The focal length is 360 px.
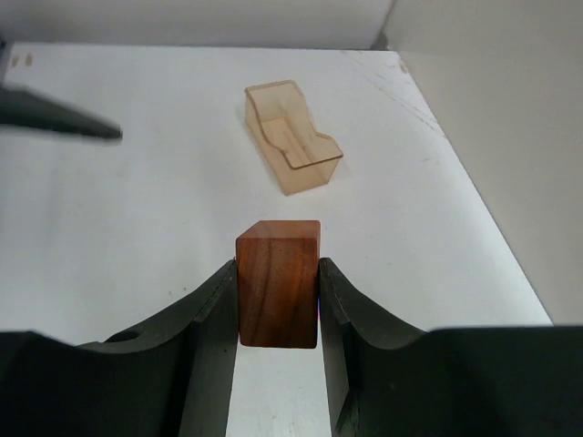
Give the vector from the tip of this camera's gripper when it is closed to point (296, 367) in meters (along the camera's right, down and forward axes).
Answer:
(0.009, 0.140, 0.241)

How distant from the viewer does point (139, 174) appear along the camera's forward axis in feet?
1.588

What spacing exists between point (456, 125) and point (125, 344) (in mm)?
658

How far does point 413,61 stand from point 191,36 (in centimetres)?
44.7

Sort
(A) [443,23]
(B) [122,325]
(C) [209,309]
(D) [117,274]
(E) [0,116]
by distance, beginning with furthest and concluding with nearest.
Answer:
(A) [443,23] > (D) [117,274] > (B) [122,325] > (E) [0,116] > (C) [209,309]

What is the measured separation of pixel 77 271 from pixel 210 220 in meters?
0.161

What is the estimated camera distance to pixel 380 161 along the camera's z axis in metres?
0.579

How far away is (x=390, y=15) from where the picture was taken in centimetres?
77.4

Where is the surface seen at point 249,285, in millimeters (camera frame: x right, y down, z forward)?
(-16, 24, 133)

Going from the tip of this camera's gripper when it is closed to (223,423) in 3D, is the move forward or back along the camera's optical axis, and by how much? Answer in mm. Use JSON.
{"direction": "back", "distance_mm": 45}

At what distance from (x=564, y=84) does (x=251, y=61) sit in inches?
18.78

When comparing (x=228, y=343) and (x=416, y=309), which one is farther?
(x=416, y=309)

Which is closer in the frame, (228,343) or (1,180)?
(228,343)

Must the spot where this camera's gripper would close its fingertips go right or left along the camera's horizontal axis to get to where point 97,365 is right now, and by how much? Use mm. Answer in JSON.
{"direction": "left", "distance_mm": 19}

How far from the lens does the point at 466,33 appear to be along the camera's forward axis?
1.885 feet

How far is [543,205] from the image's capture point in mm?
475

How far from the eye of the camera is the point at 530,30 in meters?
0.470

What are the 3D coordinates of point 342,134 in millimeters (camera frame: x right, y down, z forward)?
(82, -144, 596)

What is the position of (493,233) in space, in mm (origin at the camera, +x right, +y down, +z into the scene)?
(304, 19, 543)

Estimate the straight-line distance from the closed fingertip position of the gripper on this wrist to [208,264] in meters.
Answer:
0.304

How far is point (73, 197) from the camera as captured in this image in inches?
17.66

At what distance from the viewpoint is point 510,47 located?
0.501 meters

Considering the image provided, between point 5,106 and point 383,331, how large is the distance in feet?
0.532

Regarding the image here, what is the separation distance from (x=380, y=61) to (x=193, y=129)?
42.0 cm

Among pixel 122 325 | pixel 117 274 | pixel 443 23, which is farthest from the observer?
pixel 443 23

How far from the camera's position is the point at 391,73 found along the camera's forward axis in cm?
71.3

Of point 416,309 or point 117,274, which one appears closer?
point 117,274
